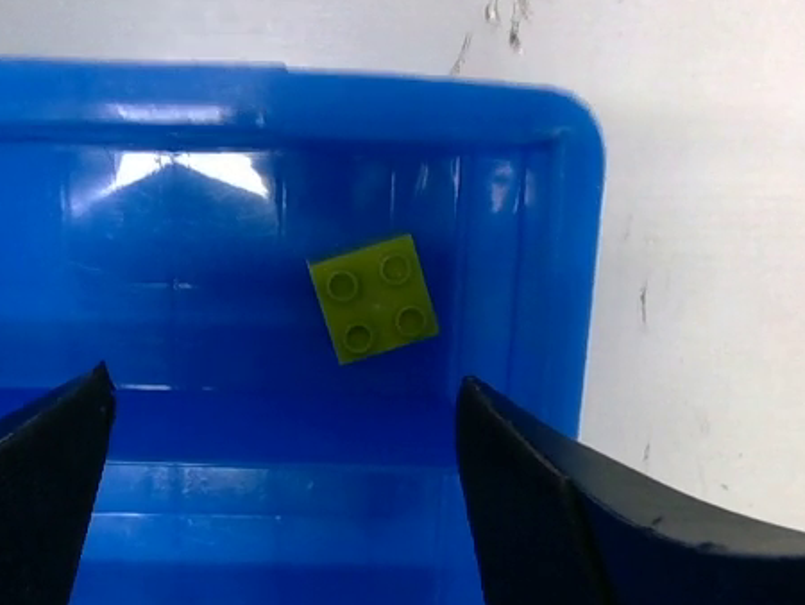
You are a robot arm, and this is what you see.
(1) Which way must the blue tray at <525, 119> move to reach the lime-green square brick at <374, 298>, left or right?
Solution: left
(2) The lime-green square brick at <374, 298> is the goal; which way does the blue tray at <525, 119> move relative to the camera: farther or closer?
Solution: farther
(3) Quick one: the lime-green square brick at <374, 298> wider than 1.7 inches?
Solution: No.
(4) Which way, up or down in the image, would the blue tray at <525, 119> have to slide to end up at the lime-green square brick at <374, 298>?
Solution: down
